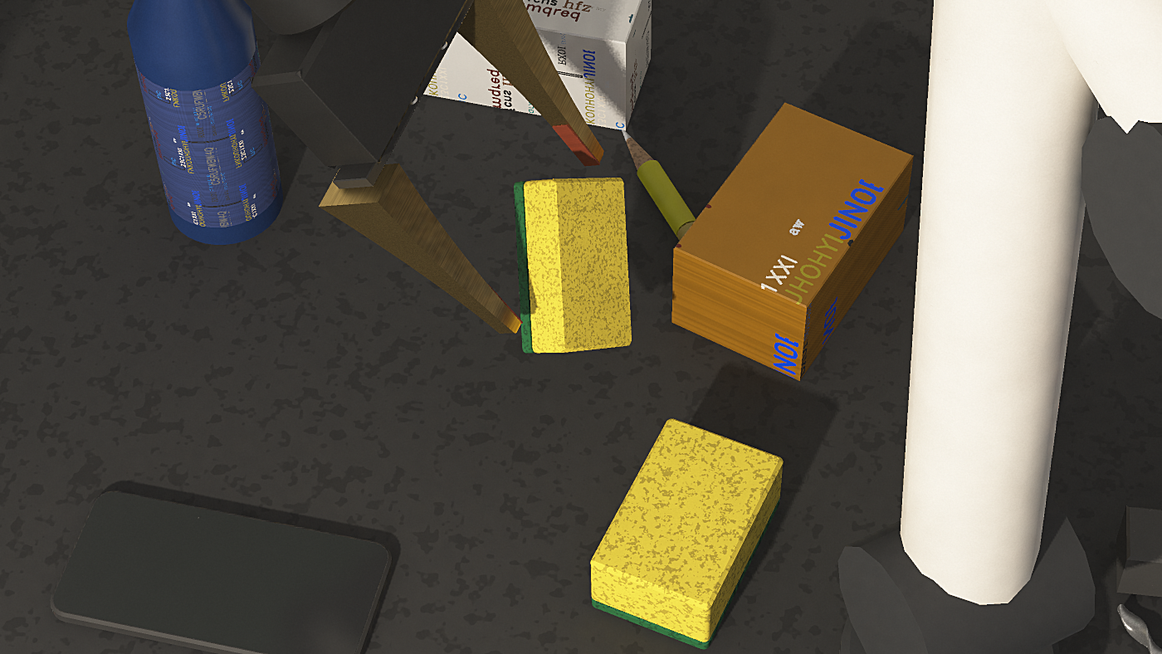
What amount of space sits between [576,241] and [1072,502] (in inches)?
11.35

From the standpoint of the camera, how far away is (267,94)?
1051mm

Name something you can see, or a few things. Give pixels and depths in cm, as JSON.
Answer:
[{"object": "phone", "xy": [219, 579], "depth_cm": 117.1}, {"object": "sponge", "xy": [686, 533], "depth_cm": 114.6}]

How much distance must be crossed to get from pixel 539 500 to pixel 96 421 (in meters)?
0.24

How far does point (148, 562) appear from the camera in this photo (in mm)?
1178

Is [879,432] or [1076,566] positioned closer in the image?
[1076,566]

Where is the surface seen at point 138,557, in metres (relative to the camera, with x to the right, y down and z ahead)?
(-0.223, 0.116, 1.180)

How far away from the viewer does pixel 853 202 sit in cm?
124.7

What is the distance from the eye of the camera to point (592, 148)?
3.921ft

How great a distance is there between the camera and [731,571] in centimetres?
114.1

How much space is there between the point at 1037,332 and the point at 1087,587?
0.613ft

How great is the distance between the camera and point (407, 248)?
109.7 cm

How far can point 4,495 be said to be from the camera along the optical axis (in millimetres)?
1215

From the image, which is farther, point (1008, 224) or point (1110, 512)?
point (1110, 512)

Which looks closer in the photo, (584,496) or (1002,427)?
(1002,427)

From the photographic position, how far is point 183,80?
1.22 m

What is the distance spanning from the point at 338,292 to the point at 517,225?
6.31 inches

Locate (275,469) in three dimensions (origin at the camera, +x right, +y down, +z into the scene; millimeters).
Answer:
(-159, 74, 1222)
